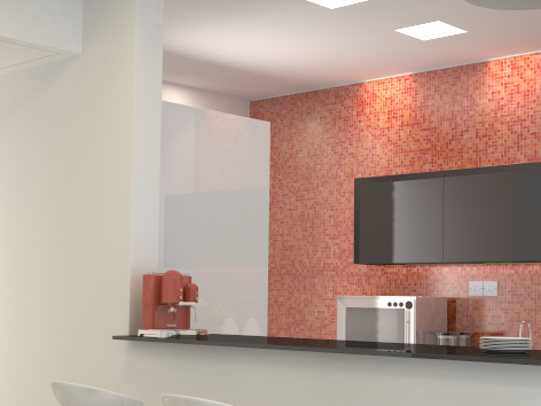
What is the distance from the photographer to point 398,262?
7484 millimetres

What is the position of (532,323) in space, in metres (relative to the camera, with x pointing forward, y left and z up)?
(7.09, -1.83, -0.85)

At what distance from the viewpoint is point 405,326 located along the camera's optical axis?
23.8 ft

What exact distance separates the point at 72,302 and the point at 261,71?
308 centimetres

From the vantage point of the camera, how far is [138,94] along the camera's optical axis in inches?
211

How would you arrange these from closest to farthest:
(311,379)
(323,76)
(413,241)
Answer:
(311,379) < (413,241) < (323,76)

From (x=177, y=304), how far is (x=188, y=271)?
761 mm

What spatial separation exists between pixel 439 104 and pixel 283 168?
162 cm

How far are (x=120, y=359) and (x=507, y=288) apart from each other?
3.18m

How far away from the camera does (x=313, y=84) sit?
27.7 ft

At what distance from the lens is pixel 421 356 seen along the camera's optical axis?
3.88 meters

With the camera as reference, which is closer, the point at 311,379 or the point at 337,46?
the point at 311,379

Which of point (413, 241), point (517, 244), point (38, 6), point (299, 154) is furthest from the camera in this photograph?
point (299, 154)

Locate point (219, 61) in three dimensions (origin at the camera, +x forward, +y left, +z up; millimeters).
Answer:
(7683, 386, 1067)

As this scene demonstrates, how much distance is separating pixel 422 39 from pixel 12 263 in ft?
10.3

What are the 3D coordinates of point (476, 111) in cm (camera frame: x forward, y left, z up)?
(755, -152, 67)

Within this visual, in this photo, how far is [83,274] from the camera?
218 inches

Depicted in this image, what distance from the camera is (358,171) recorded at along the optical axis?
27.1 ft

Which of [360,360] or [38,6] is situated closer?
[360,360]

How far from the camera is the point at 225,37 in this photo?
6976mm

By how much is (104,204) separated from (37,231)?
0.64 meters

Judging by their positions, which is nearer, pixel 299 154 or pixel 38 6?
pixel 38 6

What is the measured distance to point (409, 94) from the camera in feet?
26.1
